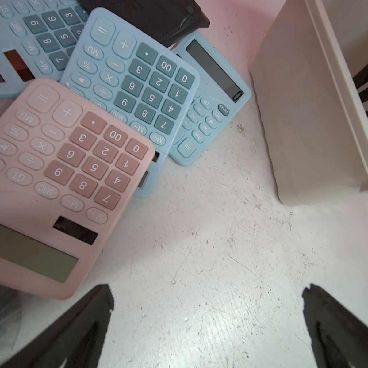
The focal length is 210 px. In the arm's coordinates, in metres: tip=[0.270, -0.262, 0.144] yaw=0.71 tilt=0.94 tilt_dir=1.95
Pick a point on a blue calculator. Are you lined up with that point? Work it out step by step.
Blue calculator: at (132, 82)
Spot straight below the gripper: (151, 284)
Gap right in the image ≈ -0.047 m
Gap up in the image ≈ 0.175 m
Image right, in the arm's axes = (cos(yaw), sin(yaw)) = (cos(0.71), sin(0.71)) = (0.758, 0.652)
Image up, in the arm's axes = (-sin(yaw), cos(yaw)) = (-0.652, 0.758)
Move = gap right * image right + gap up * image up = -0.047 * (0.758, 0.652) + 0.175 * (-0.652, 0.758) = (-0.150, 0.102) m
New position = tip + move = (0.270, -0.262) + (-0.150, 0.102) = (0.120, -0.160) m
Length of the move = sqrt((-0.150)^2 + 0.102^2) = 0.181 m
Lined up (within 0.02 m)? 0.181 >= 0.02, so no
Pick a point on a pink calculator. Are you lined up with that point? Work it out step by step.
Pink calculator: at (38, 178)
Spot straight below the gripper: (151, 284)
Gap right in the image ≈ -0.105 m
Gap up in the image ≈ 0.076 m
Image right, in the arm's axes = (cos(yaw), sin(yaw)) = (cos(0.71), sin(0.71)) = (0.758, 0.652)
Image up, in the arm's axes = (-sin(yaw), cos(yaw)) = (-0.652, 0.758)
Move = gap right * image right + gap up * image up = -0.105 * (0.758, 0.652) + 0.076 * (-0.652, 0.758) = (-0.129, -0.011) m
New position = tip + move = (0.270, -0.262) + (-0.129, -0.011) = (0.141, -0.273) m
Length of the move = sqrt((-0.129)^2 + (-0.011)^2) = 0.129 m
Lined up (within 0.02 m)? 0.129 >= 0.02, so no
